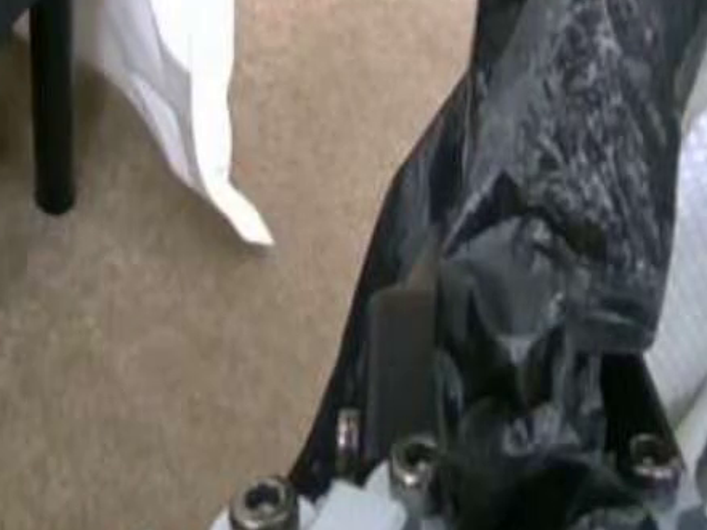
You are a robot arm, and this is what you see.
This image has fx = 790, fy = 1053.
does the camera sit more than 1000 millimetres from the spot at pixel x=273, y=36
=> No
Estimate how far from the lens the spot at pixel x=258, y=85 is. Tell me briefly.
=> 658 millimetres from the camera.
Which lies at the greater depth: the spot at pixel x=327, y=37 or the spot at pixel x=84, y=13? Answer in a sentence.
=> The spot at pixel x=327, y=37 is more distant.
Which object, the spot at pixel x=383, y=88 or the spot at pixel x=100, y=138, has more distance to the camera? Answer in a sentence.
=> The more distant is the spot at pixel x=383, y=88.
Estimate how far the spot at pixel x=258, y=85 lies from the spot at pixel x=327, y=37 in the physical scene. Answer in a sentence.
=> My estimate is 83 millimetres.
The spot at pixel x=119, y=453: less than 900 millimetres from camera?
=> Yes
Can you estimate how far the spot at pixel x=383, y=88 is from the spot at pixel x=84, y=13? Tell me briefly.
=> ~262 millimetres
